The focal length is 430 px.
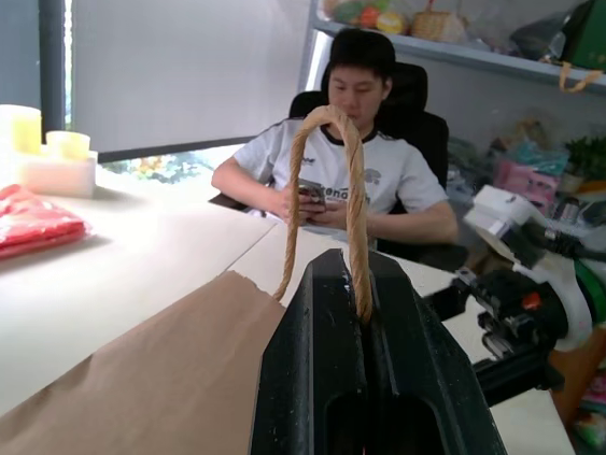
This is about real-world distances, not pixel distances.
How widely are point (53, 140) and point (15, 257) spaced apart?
0.824 ft

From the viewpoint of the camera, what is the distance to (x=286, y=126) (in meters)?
1.139

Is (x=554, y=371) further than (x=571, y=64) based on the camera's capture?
No

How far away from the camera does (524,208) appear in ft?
0.902

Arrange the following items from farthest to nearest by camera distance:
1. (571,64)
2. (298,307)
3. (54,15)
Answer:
(571,64), (54,15), (298,307)

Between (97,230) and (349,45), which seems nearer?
(97,230)

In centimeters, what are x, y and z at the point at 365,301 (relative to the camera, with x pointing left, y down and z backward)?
(-1.0, 1.2, -7.1)

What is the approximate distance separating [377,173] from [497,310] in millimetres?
793

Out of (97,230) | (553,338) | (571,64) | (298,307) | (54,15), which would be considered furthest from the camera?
(571,64)

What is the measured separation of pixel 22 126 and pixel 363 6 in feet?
3.679

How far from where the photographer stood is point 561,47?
128.1 centimetres

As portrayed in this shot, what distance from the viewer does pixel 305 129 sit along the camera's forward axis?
4.21 inches

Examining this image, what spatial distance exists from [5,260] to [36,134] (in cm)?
26.4

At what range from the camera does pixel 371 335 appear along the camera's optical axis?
0.067 meters

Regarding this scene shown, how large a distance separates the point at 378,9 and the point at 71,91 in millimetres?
960

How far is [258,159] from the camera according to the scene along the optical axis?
3.740 ft

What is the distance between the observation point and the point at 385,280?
75 mm

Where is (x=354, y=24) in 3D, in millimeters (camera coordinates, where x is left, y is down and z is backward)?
(-171, -673, -1403)

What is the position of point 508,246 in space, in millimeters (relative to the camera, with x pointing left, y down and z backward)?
(-138, 13, -281)

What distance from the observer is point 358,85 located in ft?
3.201

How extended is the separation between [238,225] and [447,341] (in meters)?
0.667

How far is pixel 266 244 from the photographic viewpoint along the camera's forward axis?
664 millimetres

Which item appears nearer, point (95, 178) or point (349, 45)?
point (95, 178)
